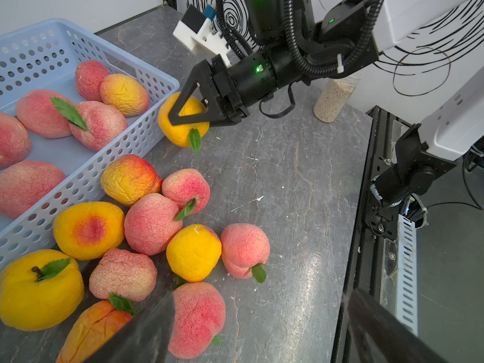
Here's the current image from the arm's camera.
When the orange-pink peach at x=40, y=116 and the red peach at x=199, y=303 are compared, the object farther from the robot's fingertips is the orange-pink peach.
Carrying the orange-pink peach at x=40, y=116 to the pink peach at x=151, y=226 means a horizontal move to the right in the frame.
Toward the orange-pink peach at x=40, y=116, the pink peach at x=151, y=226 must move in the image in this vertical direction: up.
